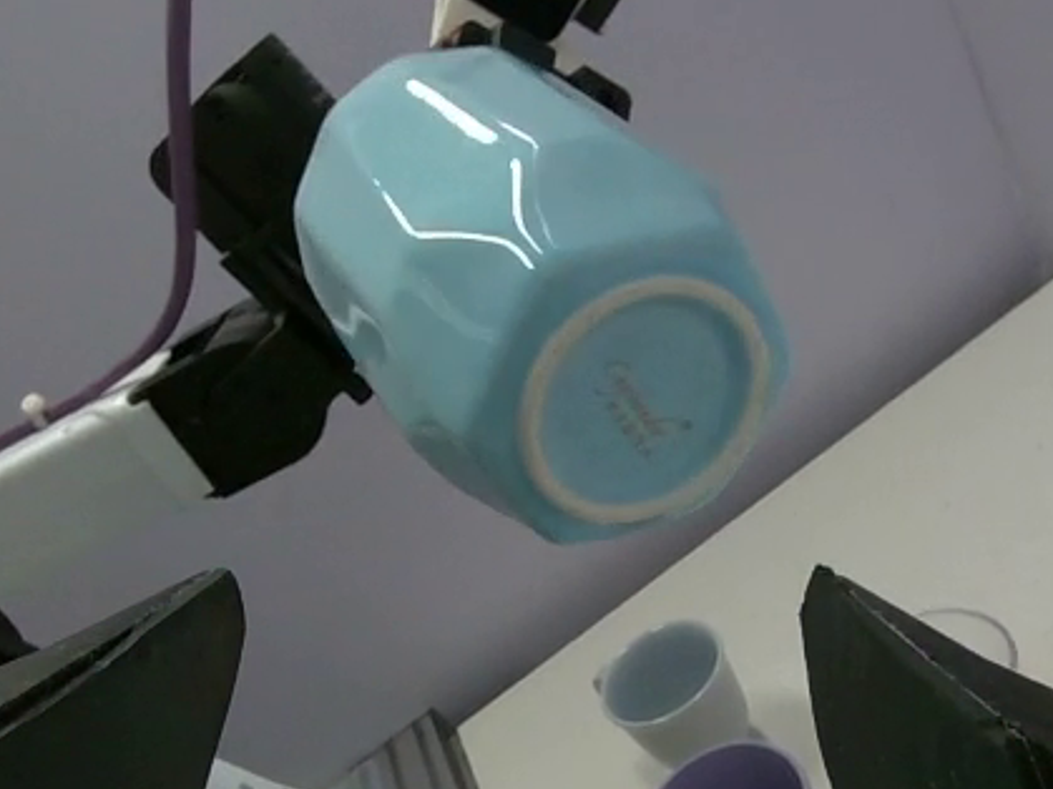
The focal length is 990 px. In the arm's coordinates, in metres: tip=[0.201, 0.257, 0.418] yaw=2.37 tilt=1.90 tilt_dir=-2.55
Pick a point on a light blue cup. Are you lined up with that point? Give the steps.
Light blue cup: at (541, 290)
Spot straight below the gripper: below the picture
Gap right in the picture ≈ 0.024 m
Gap up in the picture ≈ 0.026 m
Picture right, in the arm's axes = (cos(yaw), sin(yaw)) = (cos(2.37), sin(2.37)) = (-0.717, 0.697)
Picture up, in the arm's axes = (-sin(yaw), cos(yaw)) = (-0.697, -0.717)
Move = gap right × picture right + gap up × picture up = 0.024 × (-0.717, 0.697) + 0.026 × (-0.697, -0.717) = (-0.035, -0.002) m
Target = tip + move = (0.201, 0.257) + (-0.035, -0.002) = (0.166, 0.255) m
Length of the move = √((-0.035)² + (-0.002)²) = 0.035 m
Lined up (within 0.02 m)? 0.035 ≥ 0.02, so no
